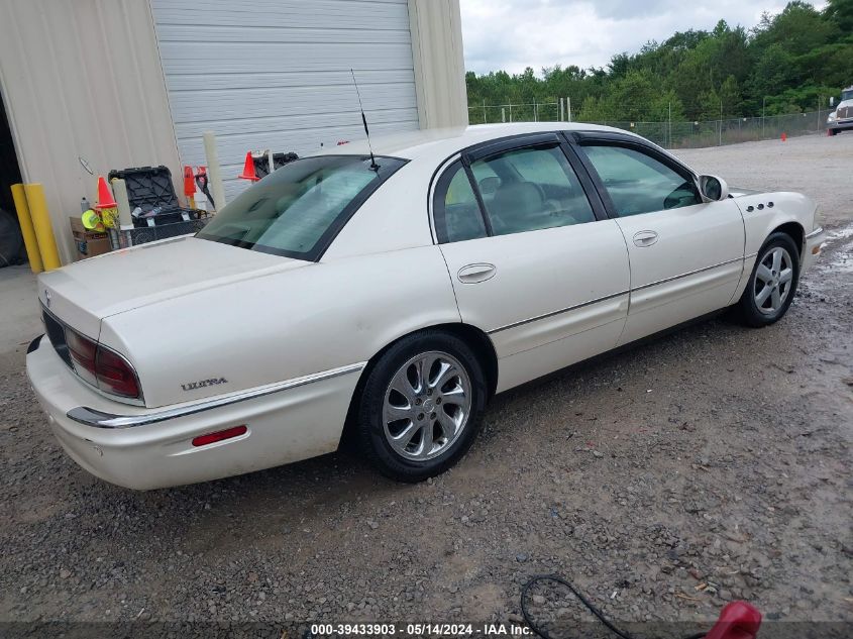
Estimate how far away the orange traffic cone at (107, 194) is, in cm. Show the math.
Opposite edges: (103, 176), (103, 208)
True span ≈ 31.5 cm
Span in pixels = 208 - 176 = 32 px
Focal length ≈ 670 px
Depth = focal length × true span / span in pixels = 670 × 31.5 / 32 = 659.5 cm
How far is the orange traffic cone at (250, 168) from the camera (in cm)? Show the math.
Opposite edges: (248, 151), (257, 180)
True span ≈ 34.8 cm
Span in pixels = √((257 - 248)² + (180 - 151)²) = 30 px
Depth = focal length × true span / span in pixels = 670 × 34.8 / 30 = 777.2 cm
